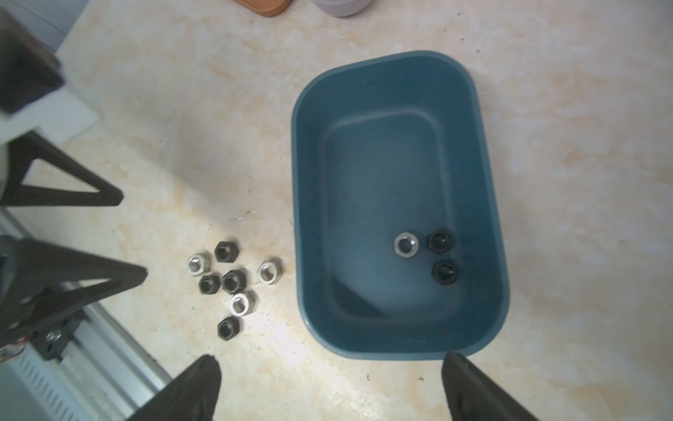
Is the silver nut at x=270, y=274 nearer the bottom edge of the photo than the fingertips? Nope.
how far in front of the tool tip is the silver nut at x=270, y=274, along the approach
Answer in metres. 0.160
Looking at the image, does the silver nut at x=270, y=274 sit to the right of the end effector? Nope.
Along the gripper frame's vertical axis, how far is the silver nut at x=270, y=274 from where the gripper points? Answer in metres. 0.084 down
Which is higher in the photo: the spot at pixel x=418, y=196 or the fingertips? The spot at pixel x=418, y=196.
